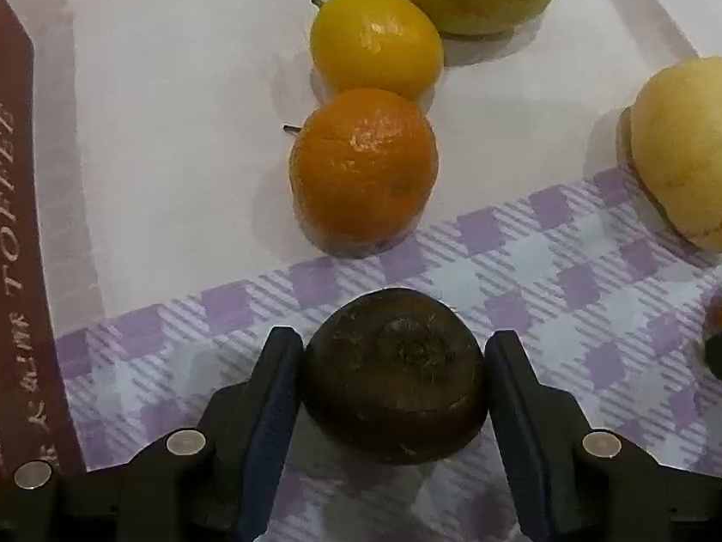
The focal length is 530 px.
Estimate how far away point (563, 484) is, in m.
0.068
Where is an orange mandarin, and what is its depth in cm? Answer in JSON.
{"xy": [364, 167], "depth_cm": 12.4}
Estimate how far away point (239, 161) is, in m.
0.155
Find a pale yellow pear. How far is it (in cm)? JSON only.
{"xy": [720, 153], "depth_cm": 13.2}
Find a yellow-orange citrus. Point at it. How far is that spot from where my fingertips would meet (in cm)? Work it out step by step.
Where the fingertips would meet: pixel (391, 344), depth ≈ 13.1 cm
Yellow-orange citrus: pixel (377, 43), depth ≈ 13.9 cm
Forward = object depth - fingertip depth = 13.9 - 13.1 = 0.8 cm
Right of the fingertips ≈ -0.4 cm
Down from the fingertips ≈ -7.9 cm
Distance = sqrt(forward^2 + right^2 + down^2) = sqrt(0.8^2 + (-0.4)^2 + (-7.9)^2) = 8.0 cm
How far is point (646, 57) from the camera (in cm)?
19.3
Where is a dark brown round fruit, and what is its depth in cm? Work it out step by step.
Pixel: (394, 374)
Edge pixels: (301, 376), (485, 376)
Apparent span = 485 - 301 = 184 px
Real span ≈ 3.6 cm
Depth = focal length * real span / apparent span = 530 * 3.6 / 184 = 10.4 cm
